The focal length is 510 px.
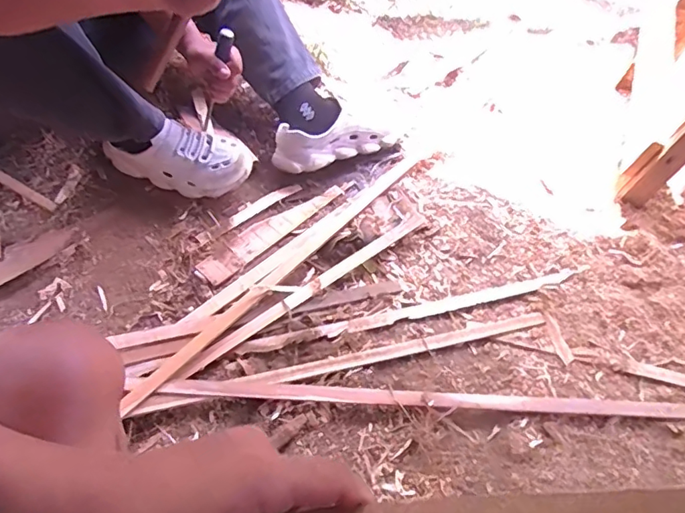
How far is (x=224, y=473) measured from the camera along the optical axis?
222mm

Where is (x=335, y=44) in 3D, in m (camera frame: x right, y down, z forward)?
(-0.024, -0.578, 1.412)

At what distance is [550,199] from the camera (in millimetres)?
1087

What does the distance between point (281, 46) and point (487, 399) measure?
730 millimetres

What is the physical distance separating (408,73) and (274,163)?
599mm

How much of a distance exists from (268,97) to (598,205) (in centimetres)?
68.9

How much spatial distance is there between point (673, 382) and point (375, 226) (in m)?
0.542

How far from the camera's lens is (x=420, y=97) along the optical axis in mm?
1431

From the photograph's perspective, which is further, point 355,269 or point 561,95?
point 561,95

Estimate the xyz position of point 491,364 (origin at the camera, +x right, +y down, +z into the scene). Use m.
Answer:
(0.239, 0.177, 0.850)

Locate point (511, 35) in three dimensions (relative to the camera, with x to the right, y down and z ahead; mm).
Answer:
(622, -819, 1976)

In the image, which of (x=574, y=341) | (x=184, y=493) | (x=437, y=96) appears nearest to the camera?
(x=184, y=493)

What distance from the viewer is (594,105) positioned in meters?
1.481

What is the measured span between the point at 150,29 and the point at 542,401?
779 millimetres

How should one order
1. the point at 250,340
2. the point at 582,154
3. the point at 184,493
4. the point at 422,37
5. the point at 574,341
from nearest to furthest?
1. the point at 184,493
2. the point at 250,340
3. the point at 574,341
4. the point at 582,154
5. the point at 422,37

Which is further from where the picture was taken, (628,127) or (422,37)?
(422,37)

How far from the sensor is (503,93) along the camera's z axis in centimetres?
155.9

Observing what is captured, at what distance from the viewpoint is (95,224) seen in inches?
34.53

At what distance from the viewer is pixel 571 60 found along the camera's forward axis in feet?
5.953

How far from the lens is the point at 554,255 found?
3.229 feet

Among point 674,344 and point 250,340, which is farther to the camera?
point 674,344

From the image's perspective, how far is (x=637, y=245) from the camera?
1.013 meters

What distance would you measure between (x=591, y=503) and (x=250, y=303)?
63.6 cm
